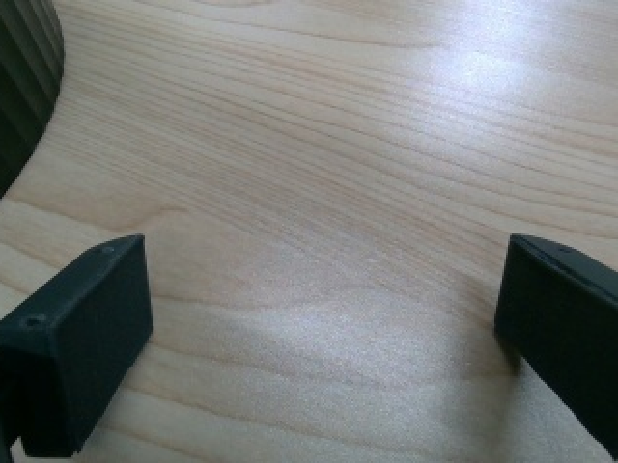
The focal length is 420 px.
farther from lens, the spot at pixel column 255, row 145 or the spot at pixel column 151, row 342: the spot at pixel column 255, row 145
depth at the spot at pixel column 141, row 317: 9 cm
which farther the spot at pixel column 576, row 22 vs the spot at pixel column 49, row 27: the spot at pixel column 576, row 22
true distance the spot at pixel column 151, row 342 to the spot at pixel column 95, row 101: 8 cm
